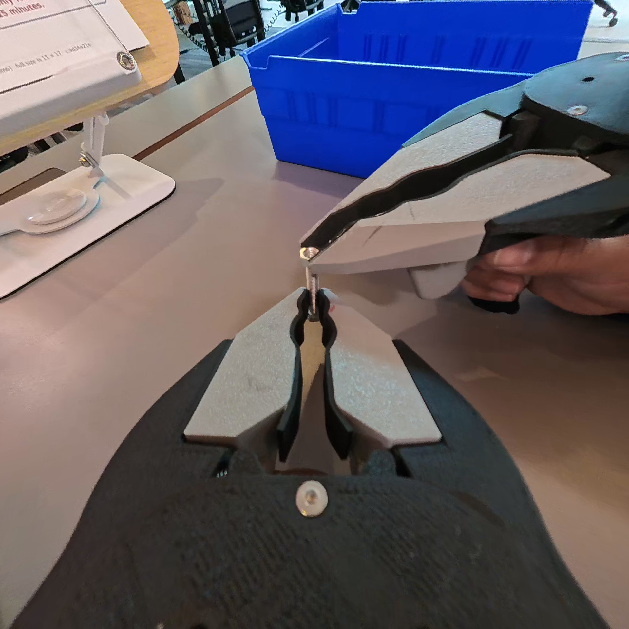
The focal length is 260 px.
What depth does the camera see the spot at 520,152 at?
Roughly 99 millimetres.
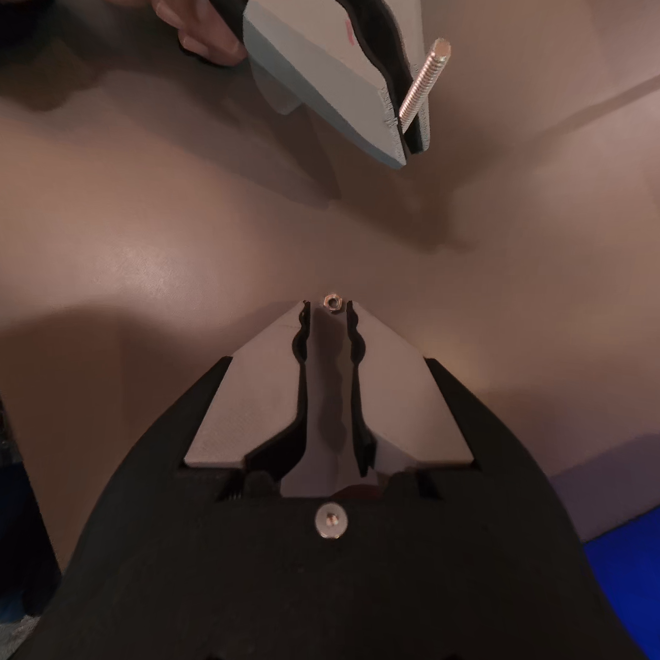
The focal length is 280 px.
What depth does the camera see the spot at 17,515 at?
Roughly 249 millimetres.
